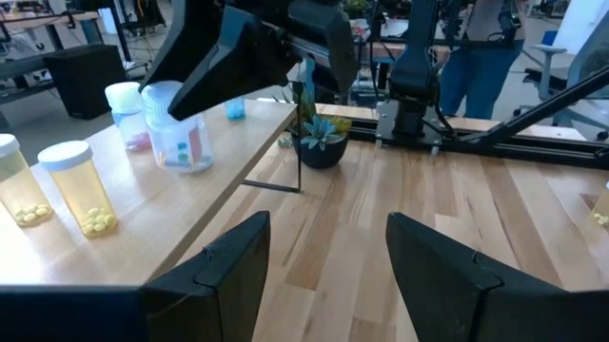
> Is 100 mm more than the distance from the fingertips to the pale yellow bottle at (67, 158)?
no
